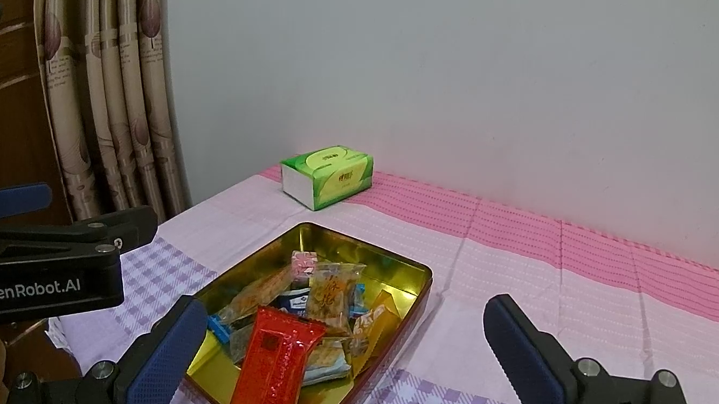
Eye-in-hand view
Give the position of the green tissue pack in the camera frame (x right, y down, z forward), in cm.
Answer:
(-3.8, -3.7, 51.2)
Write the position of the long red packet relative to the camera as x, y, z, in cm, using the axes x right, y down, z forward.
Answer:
(-5.1, 11.1, 24.7)
